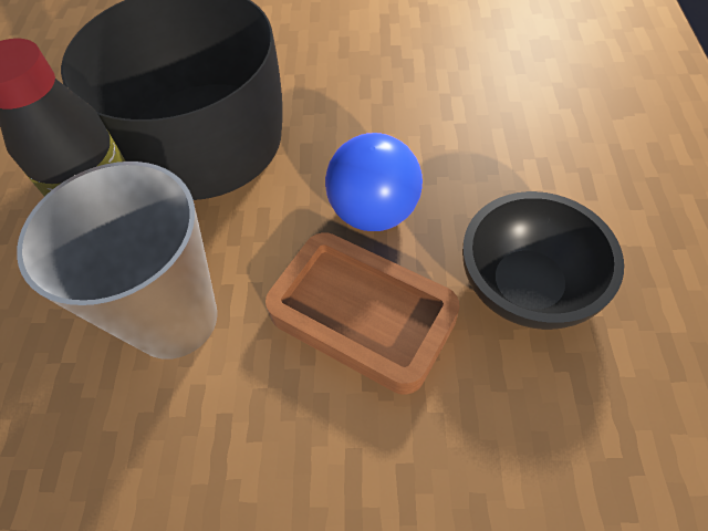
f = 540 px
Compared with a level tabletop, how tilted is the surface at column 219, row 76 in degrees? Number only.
78
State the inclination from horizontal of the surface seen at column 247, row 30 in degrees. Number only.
88
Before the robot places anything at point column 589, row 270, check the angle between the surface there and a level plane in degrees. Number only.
51
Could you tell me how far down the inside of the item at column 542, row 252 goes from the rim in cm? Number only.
2.8
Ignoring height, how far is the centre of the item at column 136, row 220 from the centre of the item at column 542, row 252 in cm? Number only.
20.2
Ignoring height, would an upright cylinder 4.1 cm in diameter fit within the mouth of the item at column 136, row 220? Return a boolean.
True
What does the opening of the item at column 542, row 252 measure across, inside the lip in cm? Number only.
7.2
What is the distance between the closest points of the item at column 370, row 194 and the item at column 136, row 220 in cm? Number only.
7.7
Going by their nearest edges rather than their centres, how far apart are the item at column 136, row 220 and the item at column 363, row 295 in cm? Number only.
2.8
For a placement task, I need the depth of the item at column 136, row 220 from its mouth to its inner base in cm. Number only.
8.1
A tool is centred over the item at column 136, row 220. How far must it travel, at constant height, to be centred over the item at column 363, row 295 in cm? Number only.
10.6
